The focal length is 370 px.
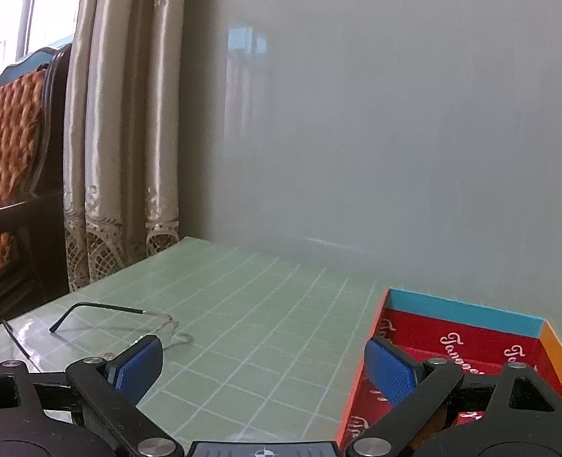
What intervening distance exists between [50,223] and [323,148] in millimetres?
523

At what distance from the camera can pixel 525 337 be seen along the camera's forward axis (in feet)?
0.938

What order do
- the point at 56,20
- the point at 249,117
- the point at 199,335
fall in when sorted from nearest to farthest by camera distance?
the point at 199,335 → the point at 249,117 → the point at 56,20

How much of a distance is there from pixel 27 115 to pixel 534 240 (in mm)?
975

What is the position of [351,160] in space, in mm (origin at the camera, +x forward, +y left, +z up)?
(550, -108, 104)

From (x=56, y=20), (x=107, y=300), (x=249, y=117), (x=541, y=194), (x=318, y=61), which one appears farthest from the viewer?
(x=56, y=20)

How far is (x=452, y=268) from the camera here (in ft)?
1.684

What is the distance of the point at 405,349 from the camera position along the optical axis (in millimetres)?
329

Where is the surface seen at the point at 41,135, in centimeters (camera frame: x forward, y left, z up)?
(63.6, 49.9, 20.6)

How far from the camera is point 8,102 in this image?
2.227 ft

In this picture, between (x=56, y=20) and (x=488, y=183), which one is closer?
(x=488, y=183)

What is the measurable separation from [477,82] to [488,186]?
0.497 ft

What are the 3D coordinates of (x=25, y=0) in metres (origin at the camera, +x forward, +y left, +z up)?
(0.967, 0.976, 0.923)

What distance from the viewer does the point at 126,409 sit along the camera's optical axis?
2.72 inches

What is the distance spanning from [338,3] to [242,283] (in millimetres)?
454

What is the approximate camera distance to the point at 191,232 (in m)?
0.693

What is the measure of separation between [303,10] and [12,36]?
1.535 meters

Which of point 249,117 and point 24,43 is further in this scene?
point 24,43

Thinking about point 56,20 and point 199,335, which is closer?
point 199,335

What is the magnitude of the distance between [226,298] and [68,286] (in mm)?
441

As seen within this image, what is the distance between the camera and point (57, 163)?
64.0 centimetres

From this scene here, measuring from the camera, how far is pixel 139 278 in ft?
1.471

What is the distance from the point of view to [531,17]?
386 mm
